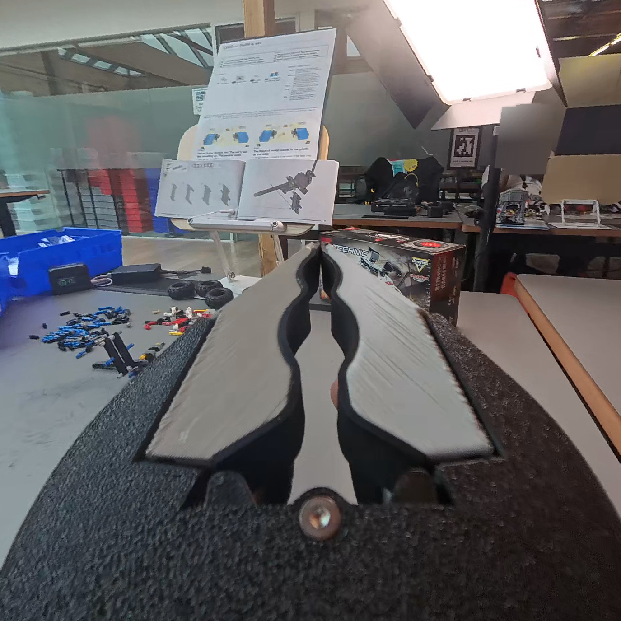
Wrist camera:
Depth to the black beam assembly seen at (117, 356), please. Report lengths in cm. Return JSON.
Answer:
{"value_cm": 51.2}
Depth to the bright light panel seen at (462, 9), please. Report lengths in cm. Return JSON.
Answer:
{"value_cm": 49.7}
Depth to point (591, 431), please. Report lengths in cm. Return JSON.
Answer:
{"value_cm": 38.1}
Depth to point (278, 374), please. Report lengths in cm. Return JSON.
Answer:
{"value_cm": 8.1}
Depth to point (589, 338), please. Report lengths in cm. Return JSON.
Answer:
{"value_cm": 49.6}
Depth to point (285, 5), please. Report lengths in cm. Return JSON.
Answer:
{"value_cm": 343.8}
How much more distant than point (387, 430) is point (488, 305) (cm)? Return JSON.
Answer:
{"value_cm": 63.2}
